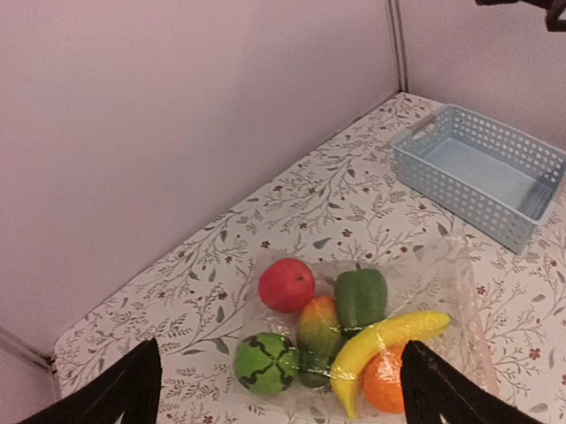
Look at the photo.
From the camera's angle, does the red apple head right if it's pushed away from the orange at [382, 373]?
no
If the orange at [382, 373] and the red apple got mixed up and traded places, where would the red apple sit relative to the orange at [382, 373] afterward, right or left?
right
